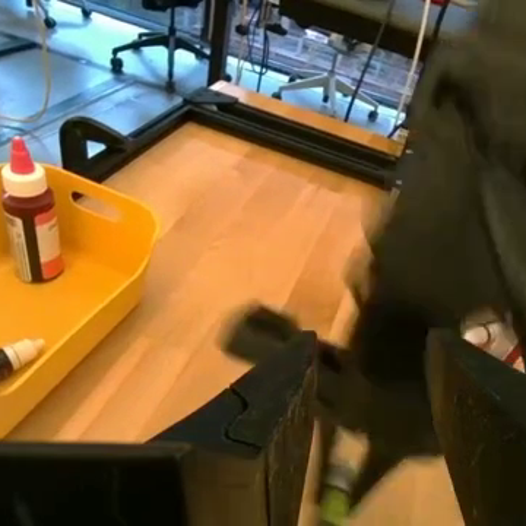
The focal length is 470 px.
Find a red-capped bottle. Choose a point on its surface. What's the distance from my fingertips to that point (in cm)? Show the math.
Where the fingertips would meet: at (362, 349), depth: about 11.0 cm
Red-capped bottle: at (32, 235), depth: about 36.1 cm
Forward = object depth - fingertip depth = 36.1 - 11.0 = 25.1 cm
Right of the fingertips: about -23.0 cm
Down from the fingertips: about -4.3 cm
Straight-line distance = sqrt(forward^2 + right^2 + down^2) = sqrt(25.1^2 + (-23.0)^2 + (-4.3)^2) = 34.3 cm
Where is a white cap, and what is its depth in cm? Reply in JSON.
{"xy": [24, 351], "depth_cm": 32.4}
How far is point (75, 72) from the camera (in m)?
2.662
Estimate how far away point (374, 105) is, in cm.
306.1
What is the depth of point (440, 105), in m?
0.166
